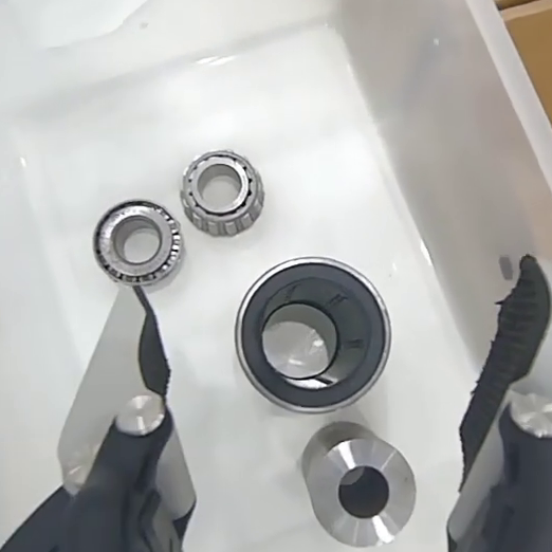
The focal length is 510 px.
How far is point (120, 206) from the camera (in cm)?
22.1
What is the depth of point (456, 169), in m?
0.203
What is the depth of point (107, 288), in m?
0.228
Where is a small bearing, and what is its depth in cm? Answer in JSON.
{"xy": [142, 242], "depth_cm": 22.5}
